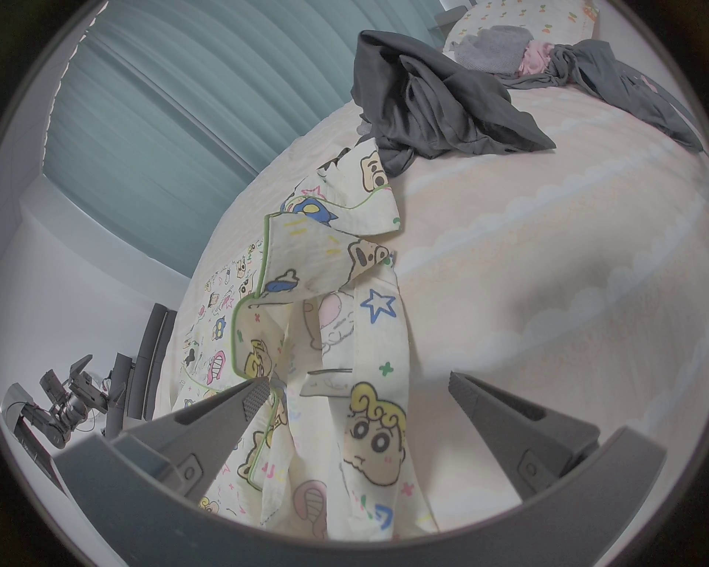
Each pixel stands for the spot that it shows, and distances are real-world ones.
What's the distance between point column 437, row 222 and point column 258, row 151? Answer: 146.1 cm
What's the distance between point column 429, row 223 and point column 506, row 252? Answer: 6.1 cm
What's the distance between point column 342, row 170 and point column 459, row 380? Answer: 18.6 cm
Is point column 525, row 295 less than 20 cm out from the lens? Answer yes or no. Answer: Yes
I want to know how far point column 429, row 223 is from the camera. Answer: 13.9 cm
